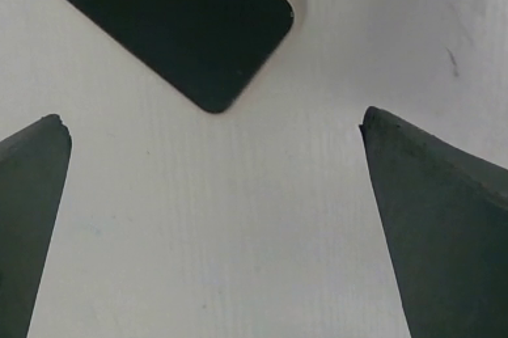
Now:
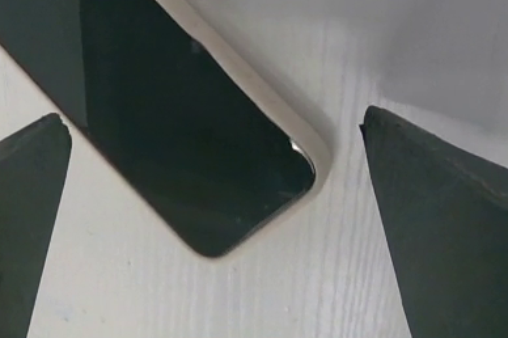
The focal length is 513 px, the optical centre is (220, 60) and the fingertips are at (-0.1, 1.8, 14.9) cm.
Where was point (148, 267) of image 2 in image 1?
[166, 149]
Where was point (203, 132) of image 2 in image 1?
[203, 1]
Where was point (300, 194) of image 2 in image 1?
[284, 32]
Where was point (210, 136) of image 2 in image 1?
[209, 3]
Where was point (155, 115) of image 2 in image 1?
out of view
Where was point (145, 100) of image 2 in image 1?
out of view
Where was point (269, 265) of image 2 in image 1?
[265, 111]
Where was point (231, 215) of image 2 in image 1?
[232, 70]
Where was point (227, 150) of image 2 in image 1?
[223, 11]
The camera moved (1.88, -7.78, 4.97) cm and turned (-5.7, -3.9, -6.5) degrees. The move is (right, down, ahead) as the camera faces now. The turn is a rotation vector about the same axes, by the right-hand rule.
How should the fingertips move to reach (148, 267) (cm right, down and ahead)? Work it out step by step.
Same point in image 1: (166, 149)
Lens distortion: small
With the camera's turn undone = (166, 149) rotated by (5.7, 3.9, 6.5) degrees = (195, 92)
Disparity in y = 92 - 267 = -175 px
Pixels from centre = 92 - 60 = 32 px
Depth = (focal length * move down - pixels from centre * move ahead) / disparity = (513 * (-7.78) - 32 * 4.97) / (-175) = (-3991.14 - 159.04) / (-175) = -4150.18 / (-175) = 23.7 cm
Right of the camera = (x - centre x) * depth / focal length = (148 - 220) * 23.7 / 513 = -3.3 cm
Down from the camera = (y - centre y) * depth / focal length = (267 - 60) * 23.7 / 513 = 9.6 cm
From the fingertips = (right, down, depth) - fingertips = (-3.3, 9.6, 23.7) - (-0.1, 1.8, 14.9) = (-3.2, 7.8, 8.8) cm
Is that point where the fingertips would close? no
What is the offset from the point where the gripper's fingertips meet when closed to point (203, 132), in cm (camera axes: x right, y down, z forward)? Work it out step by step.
Same point in image 1: (203, 1)
Lens distortion: small
With the camera's turn undone = (203, 1) rotated by (5.7, 3.9, 6.5) degrees = (248, -51)
Disparity in y = -51 - 132 = -183 px
Pixels from centre = -51 - 60 = -111 px
Depth = (focal length * move down - pixels from centre * move ahead) / disparity = (513 * (-7.78) - (-111) * 4.97) / (-183) = (-3991.14 - (-551.67)) / (-183) = -3439.47 / (-183) = 18.8 cm
Right of the camera = (x - centre x) * depth / focal length = (203 - 220) * 18.8 / 513 = -0.6 cm
Down from the camera = (y - centre y) * depth / focal length = (132 - 60) * 18.8 / 513 = 2.6 cm
From the fingertips = (right, down, depth) - fingertips = (-0.6, 2.6, 18.8) - (-0.1, 1.8, 14.9) = (-0.5, 0.8, 3.9) cm
Is that point where the fingertips would close? no
